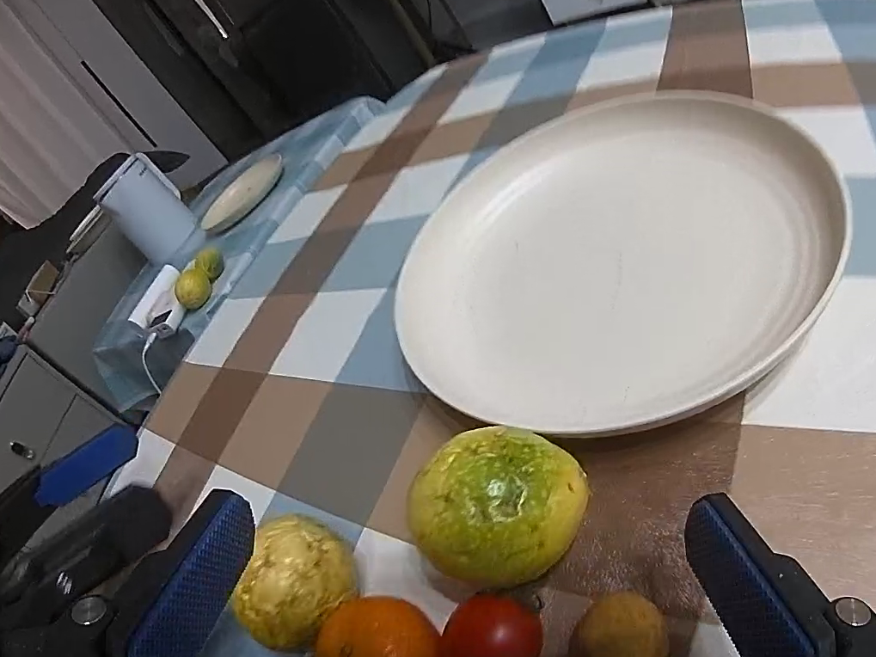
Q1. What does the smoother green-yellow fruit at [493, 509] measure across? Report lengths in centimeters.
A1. That'd be about 4.6cm.

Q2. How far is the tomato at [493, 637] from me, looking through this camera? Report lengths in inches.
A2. I'd estimate 5.0in.

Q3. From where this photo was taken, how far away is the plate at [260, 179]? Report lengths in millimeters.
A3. 878mm from the camera.

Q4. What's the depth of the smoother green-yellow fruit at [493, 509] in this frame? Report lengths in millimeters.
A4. Approximately 131mm.

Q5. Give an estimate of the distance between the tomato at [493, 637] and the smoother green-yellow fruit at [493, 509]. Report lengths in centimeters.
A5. roughly 3.7cm

